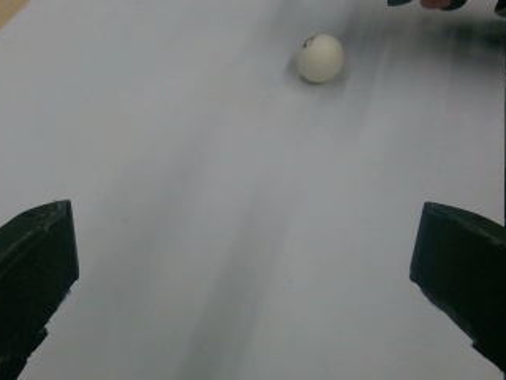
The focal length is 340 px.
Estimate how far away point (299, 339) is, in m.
0.219
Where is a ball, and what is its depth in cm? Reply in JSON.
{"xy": [320, 56], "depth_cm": 28.9}
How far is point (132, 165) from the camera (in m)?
0.291
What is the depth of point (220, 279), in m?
0.240
